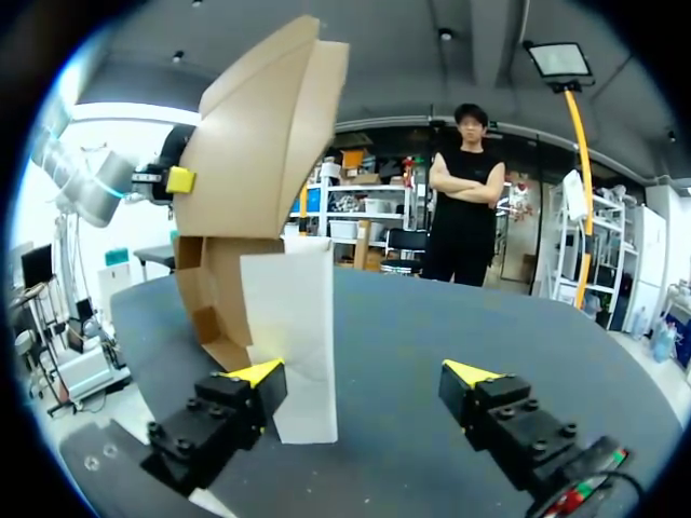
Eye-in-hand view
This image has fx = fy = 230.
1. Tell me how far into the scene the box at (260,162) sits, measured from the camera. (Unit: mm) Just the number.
107
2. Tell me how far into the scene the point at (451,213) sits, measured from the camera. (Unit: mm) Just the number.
1170
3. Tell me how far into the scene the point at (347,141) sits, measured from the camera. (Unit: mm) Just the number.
3381
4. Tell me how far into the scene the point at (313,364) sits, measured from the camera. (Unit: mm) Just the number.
106
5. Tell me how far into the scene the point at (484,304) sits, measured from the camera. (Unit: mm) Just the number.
467
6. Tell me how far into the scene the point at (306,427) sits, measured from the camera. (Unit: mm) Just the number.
128
